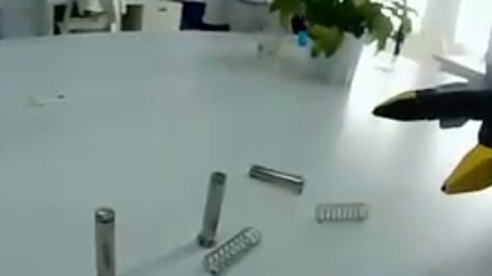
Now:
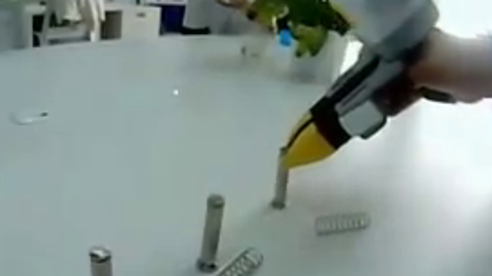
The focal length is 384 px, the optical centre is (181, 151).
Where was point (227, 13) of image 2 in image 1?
[247, 12]
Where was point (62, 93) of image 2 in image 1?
[79, 78]
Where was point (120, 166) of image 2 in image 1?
[131, 147]
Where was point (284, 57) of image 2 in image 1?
[299, 56]
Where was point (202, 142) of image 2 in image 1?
[212, 130]
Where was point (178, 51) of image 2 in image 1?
[196, 45]
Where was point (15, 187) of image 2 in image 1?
[28, 161]
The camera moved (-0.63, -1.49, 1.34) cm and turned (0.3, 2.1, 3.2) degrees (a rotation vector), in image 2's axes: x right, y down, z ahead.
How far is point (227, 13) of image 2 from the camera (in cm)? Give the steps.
Same point in image 1: (247, 12)
Lens distortion: too large to triangulate
Depth ≈ 148.7 cm
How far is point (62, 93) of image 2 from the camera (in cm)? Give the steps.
Same point in image 1: (79, 78)
Lens distortion: too large to triangulate
Depth ≈ 66.0 cm
